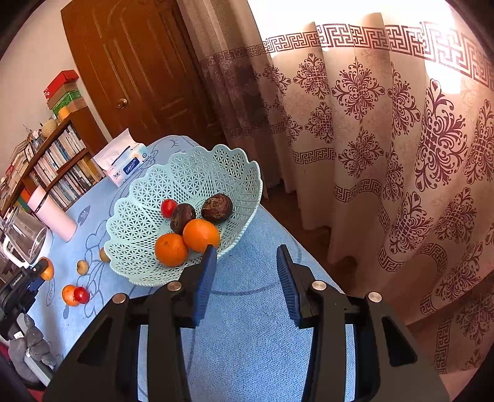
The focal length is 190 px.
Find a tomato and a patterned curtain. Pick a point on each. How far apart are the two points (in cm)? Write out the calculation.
Tomato: at (168, 208), depth ≈ 25.2 cm
Patterned curtain: at (386, 139), depth ≈ 33.7 cm
Offset across the image ≈ 46.7 cm
Depth offset = 33.7 - 25.2 = 8.5 cm
Total distance = √(offset across the image² + depth offset²) = √(46.7² + 8.5²) = 47.5 cm
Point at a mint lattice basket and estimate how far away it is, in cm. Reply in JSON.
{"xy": [191, 173], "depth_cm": 29.1}
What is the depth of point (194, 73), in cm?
100.7
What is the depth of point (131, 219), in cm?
24.4
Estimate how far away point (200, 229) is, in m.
0.19
